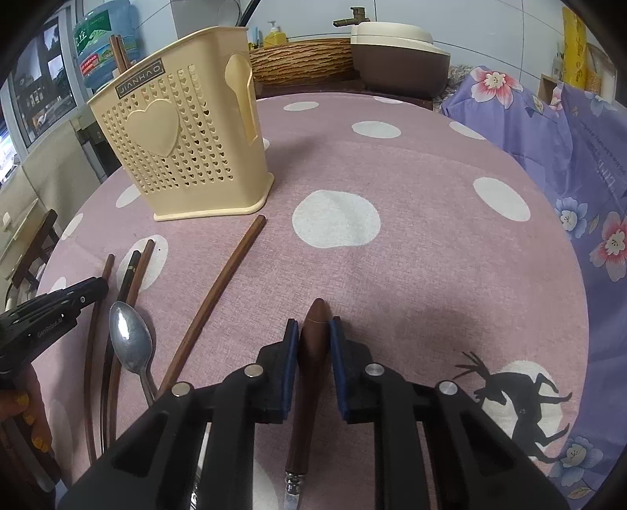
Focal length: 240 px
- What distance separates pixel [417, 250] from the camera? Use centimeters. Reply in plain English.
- From the viewpoint of this photo, pixel [417, 250] is 15.7 centimeters away.
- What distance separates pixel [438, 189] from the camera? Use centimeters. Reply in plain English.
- From the viewpoint of this photo, pixel [438, 189] is 19.7 centimeters away.
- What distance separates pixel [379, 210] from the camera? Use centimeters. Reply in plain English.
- From the viewpoint of this photo, pixel [379, 210] is 18.5 centimeters away.
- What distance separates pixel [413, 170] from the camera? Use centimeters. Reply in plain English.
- From the viewpoint of this photo, pixel [413, 170] is 21.9 centimeters away.
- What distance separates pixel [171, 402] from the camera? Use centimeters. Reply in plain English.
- From the viewpoint of this photo, pixel [171, 402] is 5.5 centimeters away.
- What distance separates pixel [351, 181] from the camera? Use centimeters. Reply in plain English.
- From the viewpoint of this photo, pixel [351, 181] is 21.3 centimeters away.
